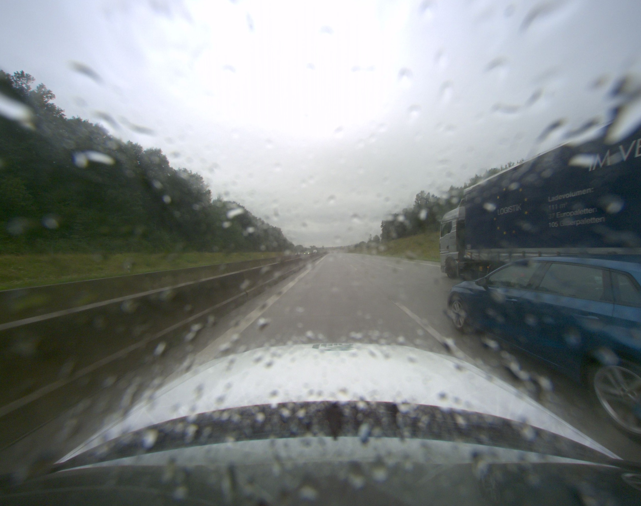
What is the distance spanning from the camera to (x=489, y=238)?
9133mm

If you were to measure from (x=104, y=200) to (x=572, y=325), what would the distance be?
63.3 m

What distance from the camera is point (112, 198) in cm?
5033

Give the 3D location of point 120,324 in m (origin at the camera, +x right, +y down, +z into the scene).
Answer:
(-2.58, 0.91, 3.37)

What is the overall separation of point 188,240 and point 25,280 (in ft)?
199

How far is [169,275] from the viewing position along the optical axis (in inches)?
355

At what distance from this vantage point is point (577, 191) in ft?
19.0

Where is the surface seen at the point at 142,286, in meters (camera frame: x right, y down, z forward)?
(-5.29, 0.97, 7.68)

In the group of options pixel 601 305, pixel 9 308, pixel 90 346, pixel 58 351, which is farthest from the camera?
pixel 9 308

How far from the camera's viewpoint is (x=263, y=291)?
30.3 ft

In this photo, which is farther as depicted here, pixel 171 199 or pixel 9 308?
pixel 171 199

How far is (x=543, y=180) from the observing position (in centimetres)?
670

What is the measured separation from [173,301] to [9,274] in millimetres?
27908

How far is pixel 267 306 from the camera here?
6.94 m

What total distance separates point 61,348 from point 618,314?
517 cm

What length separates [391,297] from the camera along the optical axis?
25.4ft

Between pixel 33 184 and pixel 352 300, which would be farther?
pixel 33 184

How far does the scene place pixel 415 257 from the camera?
37048 millimetres

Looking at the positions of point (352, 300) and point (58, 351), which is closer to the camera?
point (58, 351)

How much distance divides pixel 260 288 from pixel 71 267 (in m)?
28.3

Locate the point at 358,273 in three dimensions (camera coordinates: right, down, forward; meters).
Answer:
(2.43, 1.25, 15.85)

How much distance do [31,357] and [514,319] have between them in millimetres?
5098

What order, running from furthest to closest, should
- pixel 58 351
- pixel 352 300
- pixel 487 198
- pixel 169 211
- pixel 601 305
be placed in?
pixel 169 211 > pixel 487 198 > pixel 352 300 > pixel 58 351 > pixel 601 305
